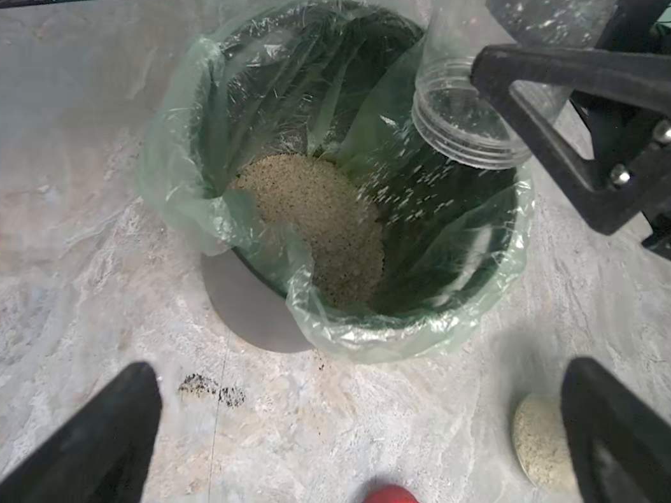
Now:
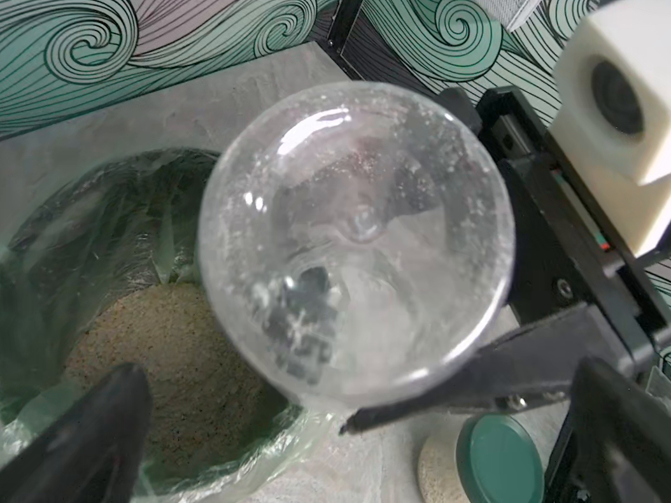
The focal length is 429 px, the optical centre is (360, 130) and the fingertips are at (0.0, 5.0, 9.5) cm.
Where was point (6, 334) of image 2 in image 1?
[205, 128]
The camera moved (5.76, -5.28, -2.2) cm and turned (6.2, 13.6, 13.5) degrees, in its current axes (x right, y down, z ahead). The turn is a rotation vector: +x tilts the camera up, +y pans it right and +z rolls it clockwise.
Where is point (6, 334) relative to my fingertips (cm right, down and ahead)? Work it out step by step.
Same point in image 1: (205, 128)
Lens distortion: small, but non-square pixels can throw off triangulation
Depth by eye ≈ 22.5 cm
Right of the camera ≈ -18.6 cm
Down from the camera ≈ 10.0 cm
From the fingertips = (right, down, depth) - fingertips = (-18.6, 10.0, 22.5) - (0.0, 5.0, 9.5) = (-18.6, 5.0, 13.0) cm
Between the fingers? no
